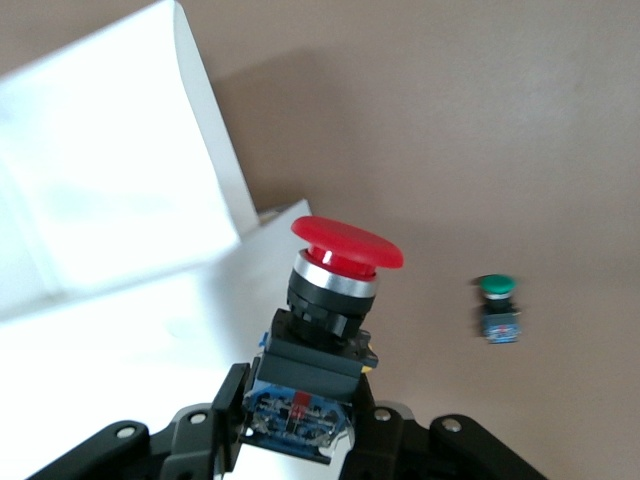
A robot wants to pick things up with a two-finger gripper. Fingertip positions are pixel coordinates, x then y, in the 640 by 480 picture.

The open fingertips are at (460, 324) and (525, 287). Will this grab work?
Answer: Yes

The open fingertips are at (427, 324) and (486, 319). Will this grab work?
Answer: No

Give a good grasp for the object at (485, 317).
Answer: [[470, 306], [521, 302]]

